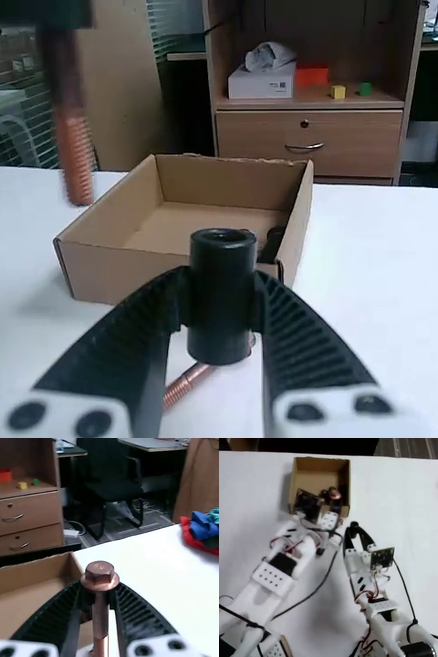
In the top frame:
Query: Check the length of the black sleeve @ [222, 292].
[A] 4.1 inches
[B] 2.6 inches
[C] 1.7 inches
[D] 1.1 inches
Result: C
Query: From where the camera stands, is the copper threaded rod @ [189, 383] or the box @ [116, 252] closer?
[A] the copper threaded rod
[B] the box
Result: A
Query: Can you estimate how wide the black sleeve @ [222, 292] actually is (inches)?
Result: 0.8 inches.
Query: What depth would a depth sensor at the camera report for the held bolt @ [70, 127]?
[A] 1.5 inches
[B] 8.7 inches
[C] 4.8 inches
[D] 2.6 inches
Result: C
